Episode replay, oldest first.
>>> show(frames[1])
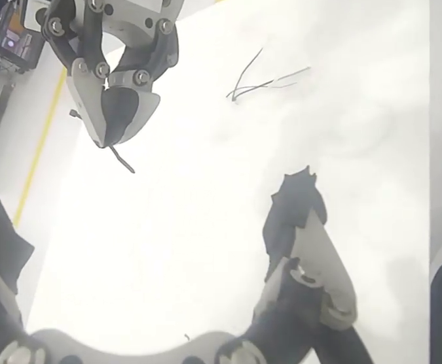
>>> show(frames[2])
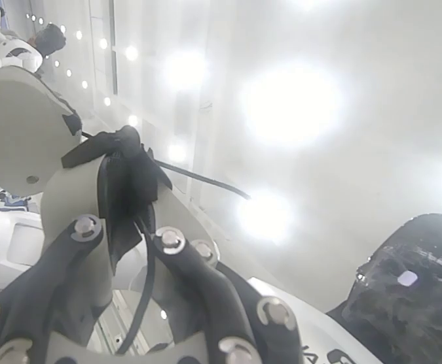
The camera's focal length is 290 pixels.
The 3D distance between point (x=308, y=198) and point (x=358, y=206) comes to 51.3 centimetres.
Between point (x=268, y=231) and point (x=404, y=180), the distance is 167.2 centimetres.
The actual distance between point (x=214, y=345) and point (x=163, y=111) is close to 527.0 centimetres.
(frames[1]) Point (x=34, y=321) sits 52.7 centimetres from the camera.
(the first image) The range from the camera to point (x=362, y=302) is 31.2 centimetres.
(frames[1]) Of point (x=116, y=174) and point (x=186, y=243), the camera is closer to point (x=186, y=243).
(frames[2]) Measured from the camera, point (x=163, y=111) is 506.3 centimetres away.
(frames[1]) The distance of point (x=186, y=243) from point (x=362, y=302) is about 19.4 centimetres.
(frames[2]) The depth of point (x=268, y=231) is 450.0 centimetres.
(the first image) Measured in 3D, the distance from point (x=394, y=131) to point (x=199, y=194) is 21.8 centimetres.
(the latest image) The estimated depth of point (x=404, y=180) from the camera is 341.2 centimetres.
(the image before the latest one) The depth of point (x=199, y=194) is 42.3 centimetres.
